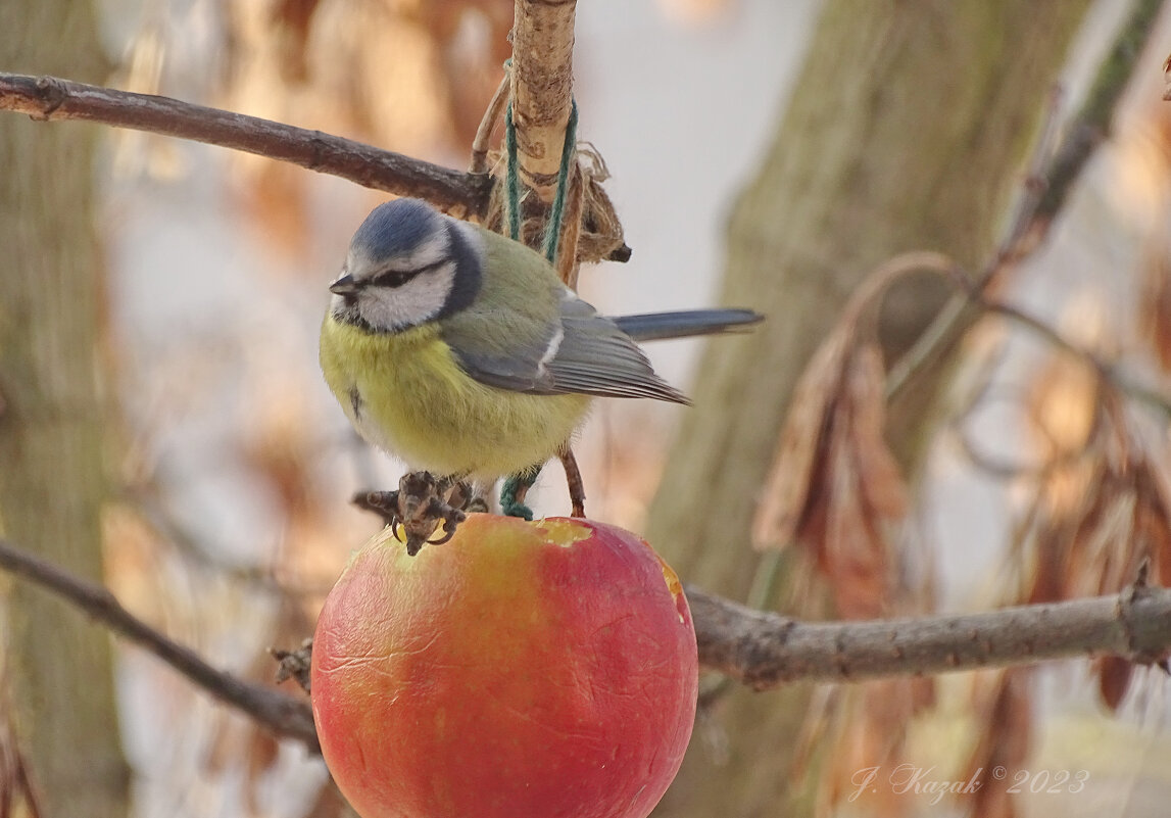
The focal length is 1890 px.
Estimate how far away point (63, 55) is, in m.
0.43
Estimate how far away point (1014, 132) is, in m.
0.52
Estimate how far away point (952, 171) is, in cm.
51.7
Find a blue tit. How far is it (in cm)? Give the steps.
Position in the image: (476, 347)
Opposite edges: (325, 319), (683, 396)
Span in the image = sqrt((683 - 325)^2 + (396 - 319)^2) = 366 px
Actual span ≈ 7.4 cm
Depth = focal length * actual span / span in the image = 1890 * 7.4 / 366 = 38.2 cm
